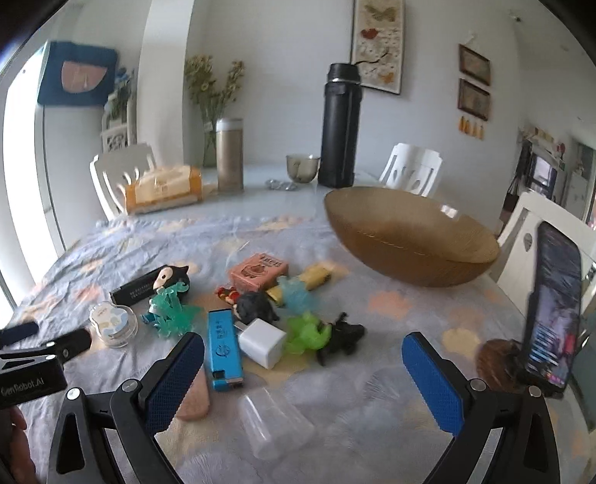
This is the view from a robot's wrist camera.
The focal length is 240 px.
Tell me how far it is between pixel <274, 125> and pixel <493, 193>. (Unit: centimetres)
About 139.2 centimetres apart.

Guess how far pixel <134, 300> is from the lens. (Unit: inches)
8.4 inches or so.

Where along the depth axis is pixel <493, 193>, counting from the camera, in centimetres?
About 113.6 centimetres from the camera.

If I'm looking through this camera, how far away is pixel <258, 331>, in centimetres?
Looks like 16.8 centimetres.

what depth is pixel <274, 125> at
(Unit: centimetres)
About 98.1 centimetres from the camera.

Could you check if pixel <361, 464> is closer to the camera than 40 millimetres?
No.

